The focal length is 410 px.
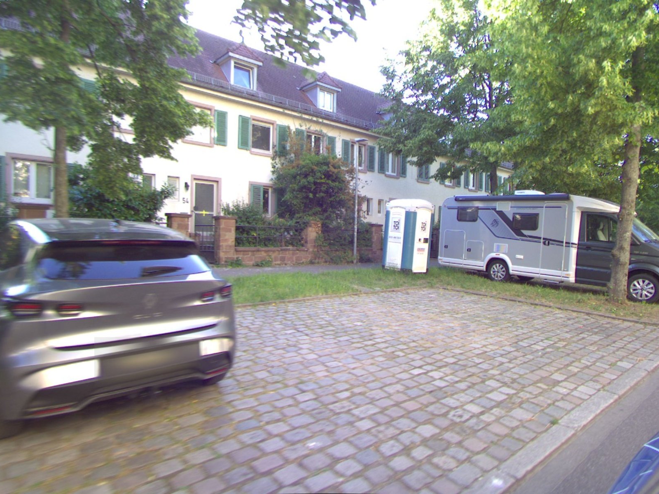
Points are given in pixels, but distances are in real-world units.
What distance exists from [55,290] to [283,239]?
39.4 feet

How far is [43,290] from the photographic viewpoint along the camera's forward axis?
2525mm

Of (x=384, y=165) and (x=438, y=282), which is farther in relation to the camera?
(x=384, y=165)

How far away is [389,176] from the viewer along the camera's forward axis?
23237mm

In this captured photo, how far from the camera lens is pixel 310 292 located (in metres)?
8.54

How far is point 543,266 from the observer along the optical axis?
11529mm

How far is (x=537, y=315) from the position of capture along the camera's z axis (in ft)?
24.4

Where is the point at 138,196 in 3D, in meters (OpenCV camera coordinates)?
(-5.29, -1.34, 11.30)

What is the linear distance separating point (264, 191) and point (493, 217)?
1153cm

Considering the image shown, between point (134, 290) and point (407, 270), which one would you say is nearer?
point (134, 290)

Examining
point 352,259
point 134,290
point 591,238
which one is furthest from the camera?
point 352,259

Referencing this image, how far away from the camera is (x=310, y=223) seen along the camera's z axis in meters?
14.7

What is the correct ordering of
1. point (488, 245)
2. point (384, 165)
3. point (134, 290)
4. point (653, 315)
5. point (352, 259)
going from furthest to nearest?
point (384, 165) → point (352, 259) → point (488, 245) → point (653, 315) → point (134, 290)

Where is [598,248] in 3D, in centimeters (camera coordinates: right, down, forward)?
(693, 2, 1053)

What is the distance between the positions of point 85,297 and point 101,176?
6.98m

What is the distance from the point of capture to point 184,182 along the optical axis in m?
15.7

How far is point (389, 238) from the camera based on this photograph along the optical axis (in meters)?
12.8

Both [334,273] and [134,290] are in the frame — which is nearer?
[134,290]

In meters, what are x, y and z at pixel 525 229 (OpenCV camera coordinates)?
(5.70, -0.49, 11.87)

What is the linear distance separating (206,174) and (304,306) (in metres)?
10.6

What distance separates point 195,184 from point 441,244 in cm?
972

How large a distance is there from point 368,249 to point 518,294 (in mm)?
7640

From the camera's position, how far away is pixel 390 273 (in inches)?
476
